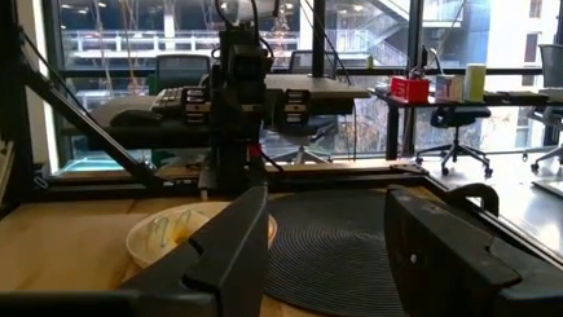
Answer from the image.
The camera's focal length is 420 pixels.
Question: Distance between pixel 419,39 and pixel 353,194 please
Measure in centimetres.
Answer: about 303.4 centimetres

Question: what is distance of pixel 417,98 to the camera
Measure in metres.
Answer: about 2.316 metres

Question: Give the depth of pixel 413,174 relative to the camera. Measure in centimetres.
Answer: about 81.0 centimetres

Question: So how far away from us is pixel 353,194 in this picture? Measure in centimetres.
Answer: about 73.6 centimetres

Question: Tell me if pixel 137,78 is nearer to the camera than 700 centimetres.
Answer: yes

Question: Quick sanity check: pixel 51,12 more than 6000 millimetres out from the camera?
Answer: no

